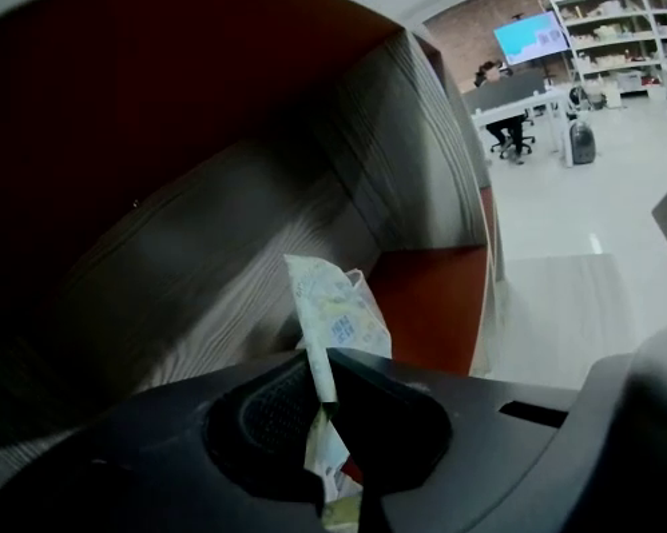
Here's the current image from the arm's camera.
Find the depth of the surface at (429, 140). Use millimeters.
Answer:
I'd estimate 143 mm.
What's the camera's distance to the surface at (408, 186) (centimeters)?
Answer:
The depth is 18.6 cm.
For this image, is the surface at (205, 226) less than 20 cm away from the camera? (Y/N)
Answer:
Y.
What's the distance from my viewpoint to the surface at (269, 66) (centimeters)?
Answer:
Depth: 6.3 cm.
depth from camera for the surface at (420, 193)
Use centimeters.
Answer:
It's roughly 18.5 cm from the lens.
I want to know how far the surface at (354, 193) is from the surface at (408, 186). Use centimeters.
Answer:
Straight line: 6.4 cm.
